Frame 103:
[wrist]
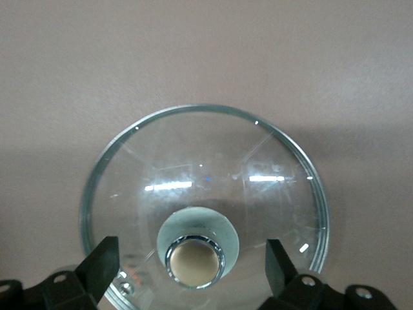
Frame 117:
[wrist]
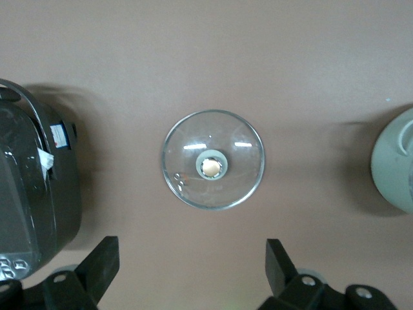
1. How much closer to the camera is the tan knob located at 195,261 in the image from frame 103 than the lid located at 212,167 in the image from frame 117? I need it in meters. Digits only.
0.343
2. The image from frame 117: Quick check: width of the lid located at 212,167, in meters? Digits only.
0.241
